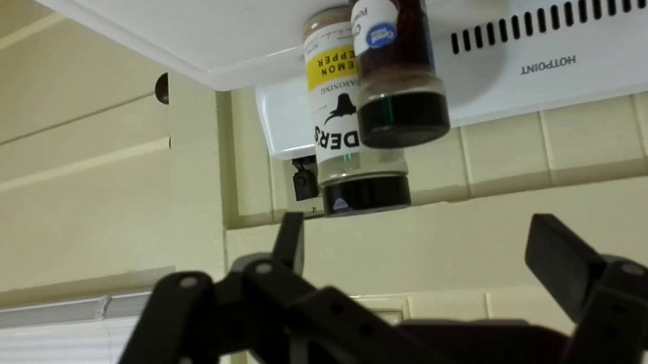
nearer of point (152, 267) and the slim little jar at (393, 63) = the slim little jar at (393, 63)
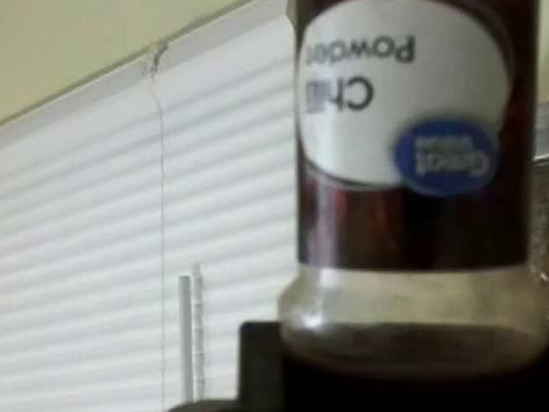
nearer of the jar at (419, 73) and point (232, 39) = the jar at (419, 73)
